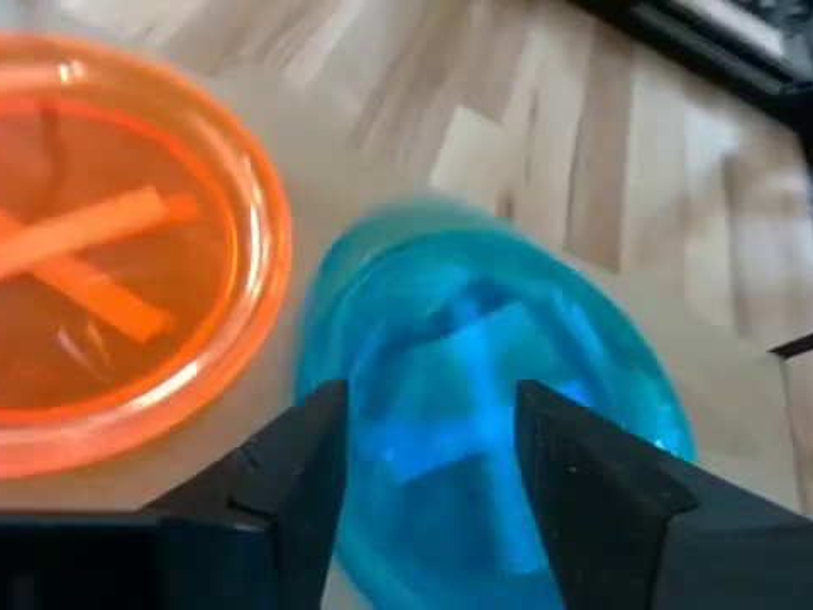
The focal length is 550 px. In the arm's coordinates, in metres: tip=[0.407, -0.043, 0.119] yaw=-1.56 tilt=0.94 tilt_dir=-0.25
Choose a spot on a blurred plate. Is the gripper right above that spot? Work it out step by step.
Blurred plate: pixel (488, 373)
Going straight down, the gripper lands at: (337, 497)
Error right in the image ~ 0.059 m
Error up in the image ~ 0.051 m
Image right, in the arm's axes = (cos(yaw), sin(yaw)) = (cos(-1.56), sin(-1.56)) = (0.011, -1.000)
Image up, in the arm's axes = (-sin(yaw), cos(yaw)) = (1.000, 0.011)
Move = error right * image right + error up * image up = 0.059 * (0.011, -1.000) + 0.051 * (1.000, 0.011) = (0.052, -0.058) m
Target = tip + move = (0.407, -0.043) + (0.052, -0.058) = (0.459, -0.101) m
Length of the move = sqrt(0.052**2 + (-0.058)**2) = 0.078 m
Lined up (within 0.02 m)? 0.078 >= 0.02, so no
